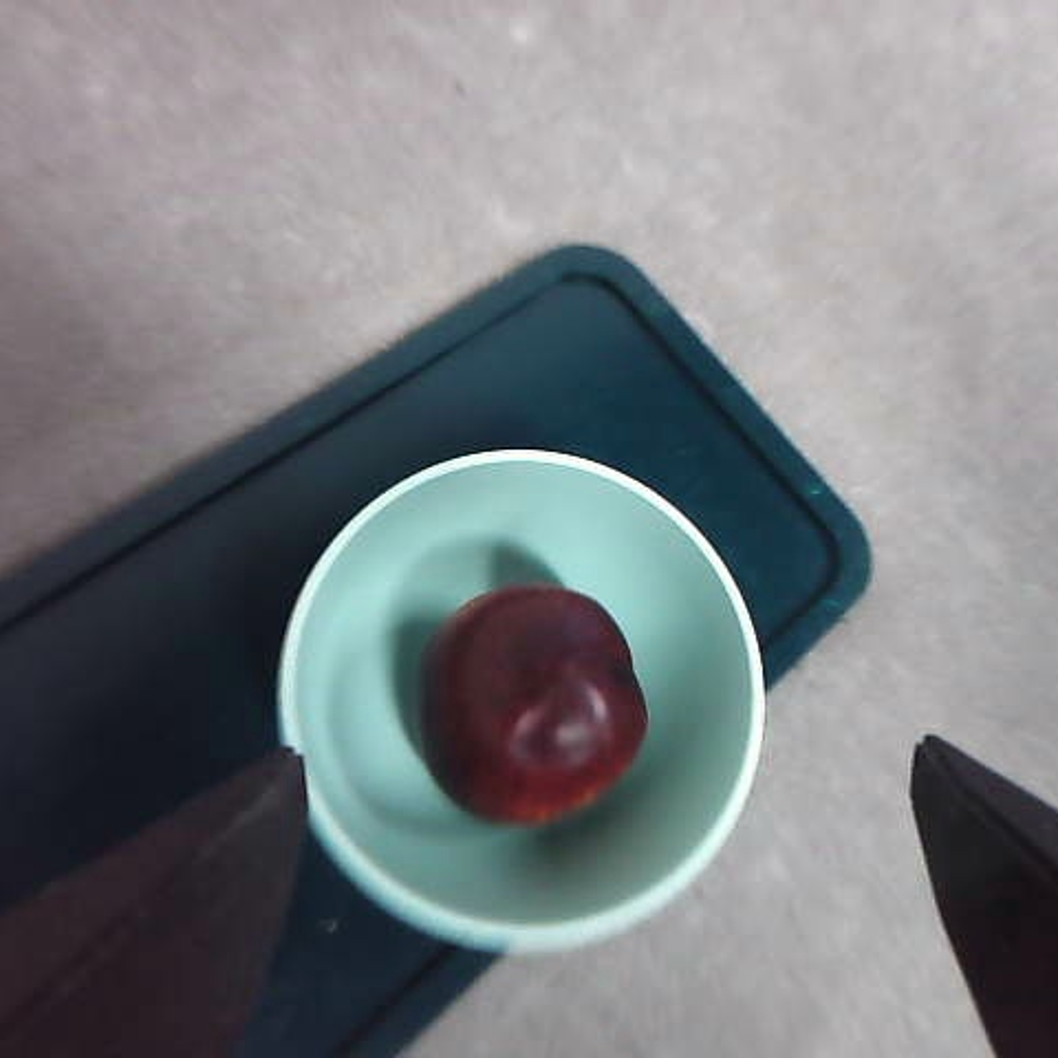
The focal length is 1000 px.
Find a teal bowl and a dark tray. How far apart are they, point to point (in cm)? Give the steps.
Teal bowl: at (362, 600), depth ≈ 27.3 cm
Dark tray: at (102, 651), depth ≈ 27.7 cm
Difference in the image plane ≈ 7.3 cm
Depth difference = 27.7 - 27.3 = 0.4 cm
Straight-line distance = √(difference in the image plane² + depth difference²) = √(7.3² + 0.4²) = 7.3 cm
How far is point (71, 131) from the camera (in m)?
0.33
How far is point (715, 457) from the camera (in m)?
0.35
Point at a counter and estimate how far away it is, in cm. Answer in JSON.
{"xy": [1037, 309], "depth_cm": 41.8}
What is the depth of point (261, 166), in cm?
34.2
